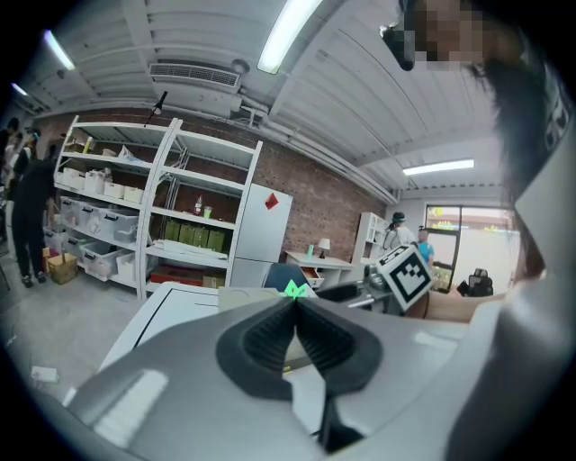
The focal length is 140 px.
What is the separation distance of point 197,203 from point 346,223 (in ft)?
9.019

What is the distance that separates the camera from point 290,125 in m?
2.010

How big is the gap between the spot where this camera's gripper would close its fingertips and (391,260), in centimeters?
15.4

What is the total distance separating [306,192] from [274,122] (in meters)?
1.246

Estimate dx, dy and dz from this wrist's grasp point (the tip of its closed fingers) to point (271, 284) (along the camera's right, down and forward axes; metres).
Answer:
(-0.149, 0.347, 0.855)

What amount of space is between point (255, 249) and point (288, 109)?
6.841 feet

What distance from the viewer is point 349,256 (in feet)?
10.019

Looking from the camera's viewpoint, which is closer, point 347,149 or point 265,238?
point 265,238

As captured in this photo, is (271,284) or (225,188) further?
(225,188)

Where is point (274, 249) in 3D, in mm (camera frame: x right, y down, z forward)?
(-193, 233, 1595)

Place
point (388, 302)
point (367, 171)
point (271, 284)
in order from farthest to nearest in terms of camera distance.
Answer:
point (367, 171), point (271, 284), point (388, 302)

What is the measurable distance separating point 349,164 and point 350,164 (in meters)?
0.022

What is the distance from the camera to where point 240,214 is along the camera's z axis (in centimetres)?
134.9

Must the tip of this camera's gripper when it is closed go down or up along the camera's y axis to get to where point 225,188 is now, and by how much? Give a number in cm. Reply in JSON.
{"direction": "up", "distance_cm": 55.2}

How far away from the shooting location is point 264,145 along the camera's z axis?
1995mm

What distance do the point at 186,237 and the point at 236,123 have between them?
1.762 metres

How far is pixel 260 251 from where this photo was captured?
1.530 metres

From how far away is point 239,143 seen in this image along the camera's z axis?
1837mm

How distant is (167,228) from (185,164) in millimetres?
942

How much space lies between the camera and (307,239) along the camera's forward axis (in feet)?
8.157

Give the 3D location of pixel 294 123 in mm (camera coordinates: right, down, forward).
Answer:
(75, -1799, 1946)

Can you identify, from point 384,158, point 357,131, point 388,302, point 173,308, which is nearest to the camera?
point 388,302

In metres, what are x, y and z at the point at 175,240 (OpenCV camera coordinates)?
(-1.337, 0.124, 1.313)

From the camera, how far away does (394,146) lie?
1.749m

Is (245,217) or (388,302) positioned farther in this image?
(245,217)

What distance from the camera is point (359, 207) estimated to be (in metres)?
3.030

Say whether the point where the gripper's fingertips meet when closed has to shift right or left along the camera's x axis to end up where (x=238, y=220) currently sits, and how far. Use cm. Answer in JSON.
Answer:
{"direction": "left", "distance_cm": 53.7}
